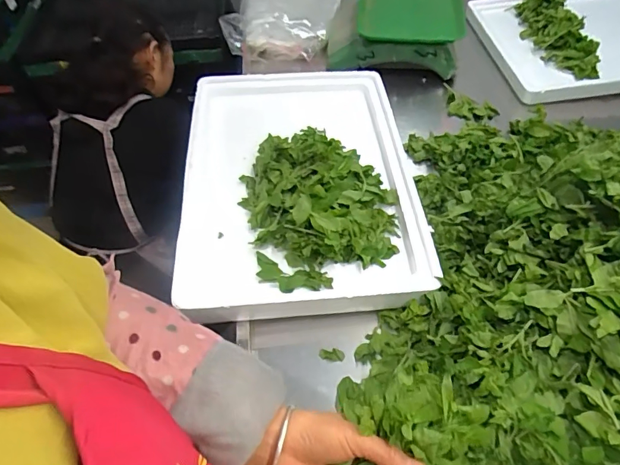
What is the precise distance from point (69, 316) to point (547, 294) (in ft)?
1.479

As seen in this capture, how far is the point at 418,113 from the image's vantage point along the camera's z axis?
951mm

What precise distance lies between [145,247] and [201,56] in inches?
22.92

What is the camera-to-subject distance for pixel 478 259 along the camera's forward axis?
0.609 metres

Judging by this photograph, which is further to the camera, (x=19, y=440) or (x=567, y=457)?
(x=567, y=457)

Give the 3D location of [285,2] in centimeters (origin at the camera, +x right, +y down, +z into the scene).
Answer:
(-6.4, -59.6, 112.0)

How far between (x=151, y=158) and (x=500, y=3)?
3.143 ft

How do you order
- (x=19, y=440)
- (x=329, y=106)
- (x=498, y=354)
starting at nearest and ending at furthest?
(x=19, y=440), (x=498, y=354), (x=329, y=106)

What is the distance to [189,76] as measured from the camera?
50.89 inches

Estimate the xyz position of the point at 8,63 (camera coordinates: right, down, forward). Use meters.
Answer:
(-0.827, -0.464, 1.196)

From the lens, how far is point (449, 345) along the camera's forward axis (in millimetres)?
524

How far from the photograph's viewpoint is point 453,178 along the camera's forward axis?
750mm

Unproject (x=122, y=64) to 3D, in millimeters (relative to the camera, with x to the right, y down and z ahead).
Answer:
(-432, -388, 1005)

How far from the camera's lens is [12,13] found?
1.215m

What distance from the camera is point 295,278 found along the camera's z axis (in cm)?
60.3

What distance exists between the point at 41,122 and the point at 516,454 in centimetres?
147.8

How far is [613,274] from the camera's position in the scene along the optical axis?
44.2 centimetres

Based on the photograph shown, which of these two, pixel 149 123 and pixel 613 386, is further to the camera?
pixel 149 123

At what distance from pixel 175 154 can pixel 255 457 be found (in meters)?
0.809

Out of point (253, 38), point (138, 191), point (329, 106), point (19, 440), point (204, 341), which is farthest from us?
point (138, 191)

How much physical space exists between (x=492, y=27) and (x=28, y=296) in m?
1.186

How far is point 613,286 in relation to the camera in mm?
438

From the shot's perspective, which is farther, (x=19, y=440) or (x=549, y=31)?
(x=549, y=31)
